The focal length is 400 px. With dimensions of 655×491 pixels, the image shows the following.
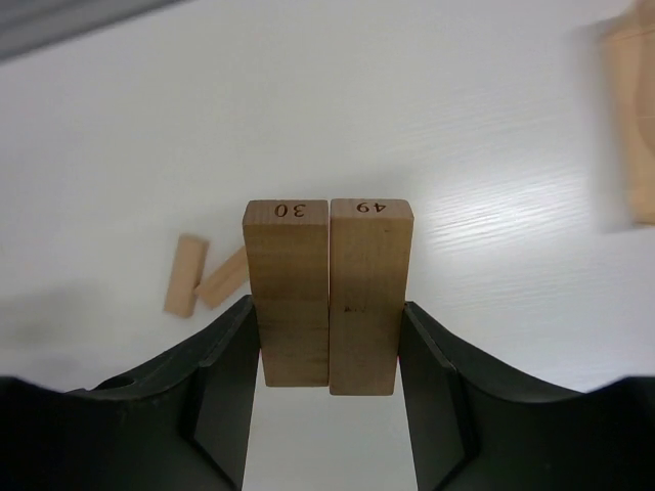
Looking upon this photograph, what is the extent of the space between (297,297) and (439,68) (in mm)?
282

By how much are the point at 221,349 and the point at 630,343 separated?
0.358 m

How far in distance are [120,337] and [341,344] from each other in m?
0.342

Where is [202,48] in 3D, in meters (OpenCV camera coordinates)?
(-0.120, -0.183, 0.362)

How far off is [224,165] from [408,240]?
0.287 meters

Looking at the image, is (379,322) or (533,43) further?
(533,43)

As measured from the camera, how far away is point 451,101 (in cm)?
33.3

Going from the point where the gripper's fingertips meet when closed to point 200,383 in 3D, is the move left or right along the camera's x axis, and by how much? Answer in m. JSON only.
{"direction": "left", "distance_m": 0.024}

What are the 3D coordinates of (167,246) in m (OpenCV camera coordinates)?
(-0.159, -0.004, 0.382)

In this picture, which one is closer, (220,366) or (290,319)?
(220,366)

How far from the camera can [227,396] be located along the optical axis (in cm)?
9.8

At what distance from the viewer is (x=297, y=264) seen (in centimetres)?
12.1

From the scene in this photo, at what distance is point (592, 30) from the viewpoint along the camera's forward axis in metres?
0.312

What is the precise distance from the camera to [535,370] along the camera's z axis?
1.110 feet

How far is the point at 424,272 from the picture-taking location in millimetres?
346

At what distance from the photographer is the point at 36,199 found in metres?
0.400

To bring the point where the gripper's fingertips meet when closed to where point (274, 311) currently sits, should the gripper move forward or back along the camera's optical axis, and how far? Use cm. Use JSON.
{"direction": "back", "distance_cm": 1.9}

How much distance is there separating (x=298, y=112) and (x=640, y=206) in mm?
289

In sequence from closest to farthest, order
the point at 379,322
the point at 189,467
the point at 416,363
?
the point at 189,467
the point at 416,363
the point at 379,322

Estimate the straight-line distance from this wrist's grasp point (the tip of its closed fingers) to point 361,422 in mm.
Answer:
256

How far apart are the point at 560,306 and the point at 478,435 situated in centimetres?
31.2

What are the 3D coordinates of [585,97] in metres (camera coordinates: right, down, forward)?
(0.200, -0.122, 0.317)

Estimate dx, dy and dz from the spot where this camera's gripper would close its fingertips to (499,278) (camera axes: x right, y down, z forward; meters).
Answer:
(0.141, 0.002, 0.188)

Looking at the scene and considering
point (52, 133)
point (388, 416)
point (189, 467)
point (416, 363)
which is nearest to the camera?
point (189, 467)

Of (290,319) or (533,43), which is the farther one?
(533,43)

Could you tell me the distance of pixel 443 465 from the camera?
86mm

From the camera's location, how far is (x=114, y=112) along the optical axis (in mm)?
380
